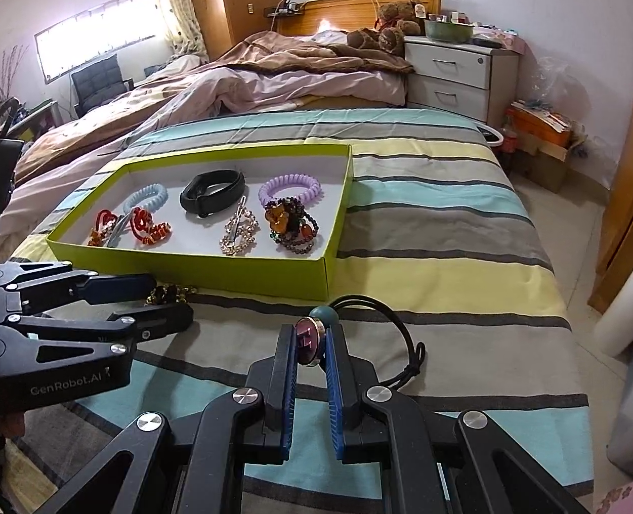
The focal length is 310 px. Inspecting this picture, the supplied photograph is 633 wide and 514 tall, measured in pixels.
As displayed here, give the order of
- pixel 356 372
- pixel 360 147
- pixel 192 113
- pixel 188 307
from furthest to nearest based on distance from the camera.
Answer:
pixel 192 113
pixel 360 147
pixel 188 307
pixel 356 372

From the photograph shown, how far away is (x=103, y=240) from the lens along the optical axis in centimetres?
25.5

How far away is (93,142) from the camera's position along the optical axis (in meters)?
0.732

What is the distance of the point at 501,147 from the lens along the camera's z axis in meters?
1.093

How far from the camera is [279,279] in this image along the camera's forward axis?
6.93 inches

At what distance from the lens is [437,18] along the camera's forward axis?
1009 mm

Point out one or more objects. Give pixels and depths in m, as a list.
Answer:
- round pink-and-metal charm [308,339]: 0.119 m
- teal bead [325,314]: 0.131 m

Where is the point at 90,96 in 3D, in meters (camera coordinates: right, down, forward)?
(-1.886, -1.353, 1.845)

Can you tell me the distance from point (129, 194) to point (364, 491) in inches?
14.92

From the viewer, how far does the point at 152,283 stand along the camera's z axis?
19.7 cm

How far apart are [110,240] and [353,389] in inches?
10.57

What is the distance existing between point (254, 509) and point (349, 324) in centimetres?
11.0

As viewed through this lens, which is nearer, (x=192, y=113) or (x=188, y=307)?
(x=188, y=307)

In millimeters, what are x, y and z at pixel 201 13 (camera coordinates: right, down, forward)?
(-1020, -2195, 2026)

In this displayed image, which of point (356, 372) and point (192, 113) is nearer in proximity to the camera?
point (356, 372)

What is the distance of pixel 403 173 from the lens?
0.285 meters

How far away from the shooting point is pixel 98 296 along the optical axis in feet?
0.543

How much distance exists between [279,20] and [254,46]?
1.695ft
